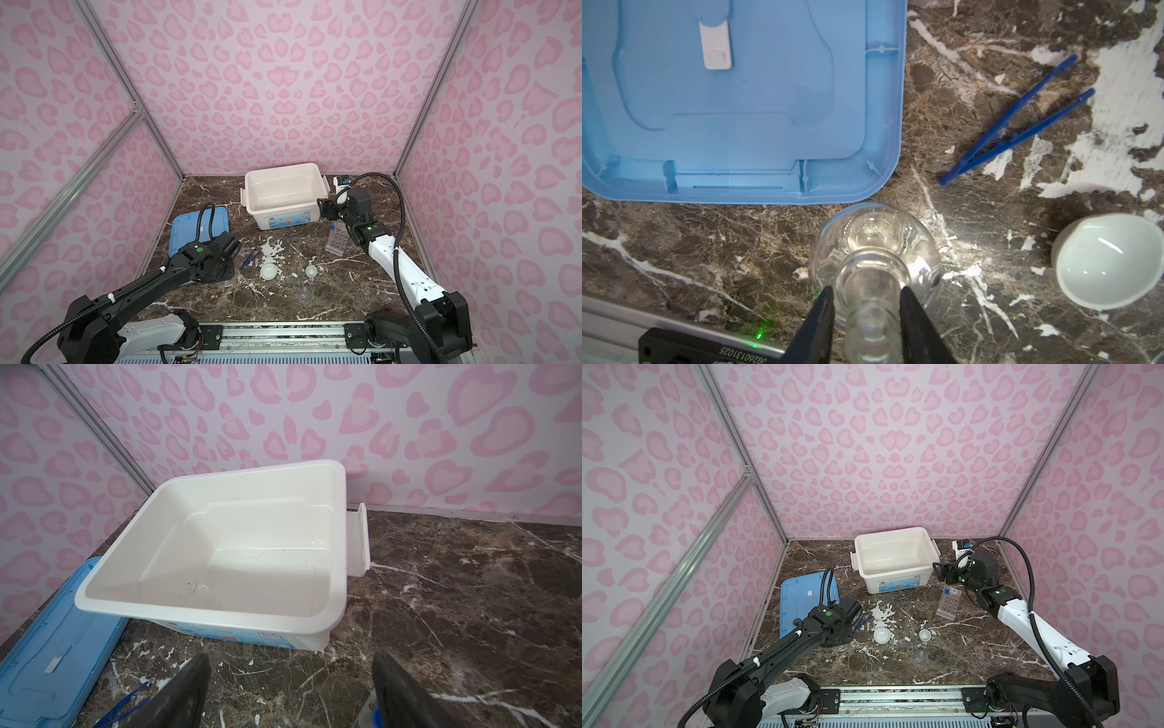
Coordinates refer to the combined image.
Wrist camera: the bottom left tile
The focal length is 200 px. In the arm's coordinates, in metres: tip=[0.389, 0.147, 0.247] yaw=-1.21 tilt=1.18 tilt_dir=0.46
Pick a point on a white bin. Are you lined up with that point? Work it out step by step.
White bin: pixel (333, 552)
Going straight down, the gripper lands at: (328, 706)
Gap right in the picture ≈ 0.033 m
Gap up in the picture ≈ 0.102 m
Picture right, in the arm's axes = (cos(yaw), sin(yaw)) = (cos(-1.21), sin(-1.21)) = (0.353, -0.936)
Picture up, in the arm's axes = (-sin(yaw), cos(yaw)) = (0.936, 0.353)
Move = gap right × picture right + gap up × picture up = 0.033 × (0.353, -0.936) + 0.102 × (0.936, 0.353) = (0.107, 0.005) m
Target = tip + move = (0.389, 0.147) + (0.107, 0.005) = (0.496, 0.152) m
Length of the move = √(0.107² + 0.005²) = 0.107 m
Lined up (within 0.02 m)? 0.107 ≥ 0.02, so no
